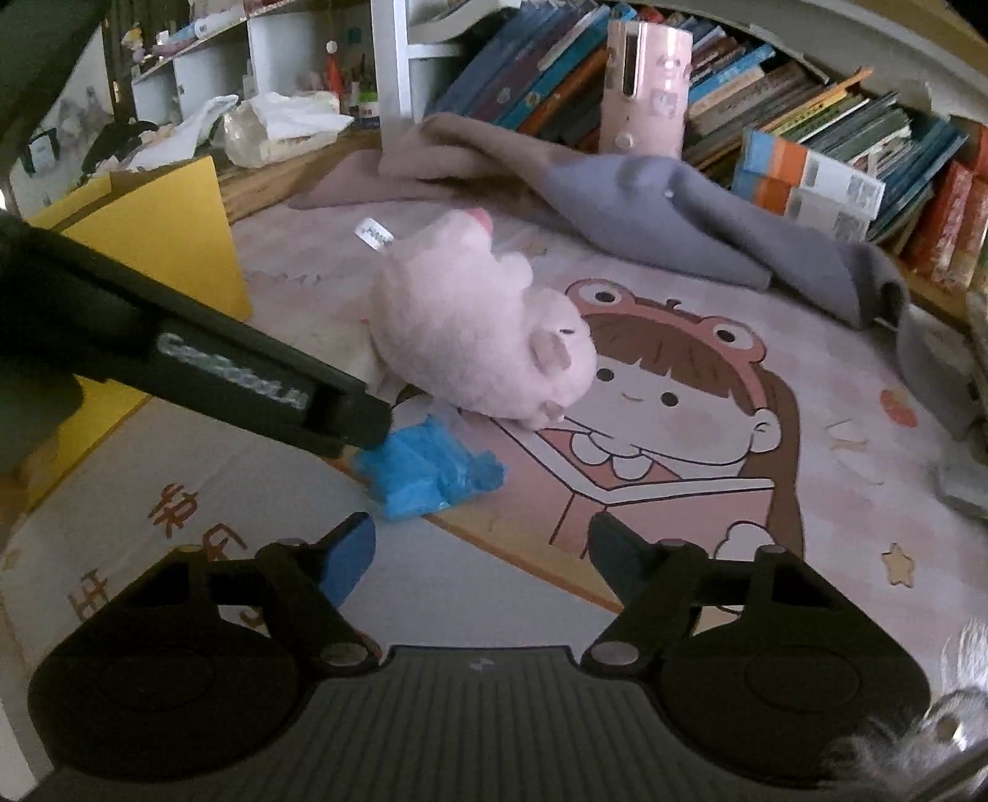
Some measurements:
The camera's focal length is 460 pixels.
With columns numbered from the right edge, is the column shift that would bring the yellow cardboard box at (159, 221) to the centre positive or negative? negative
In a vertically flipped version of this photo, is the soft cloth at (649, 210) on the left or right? right
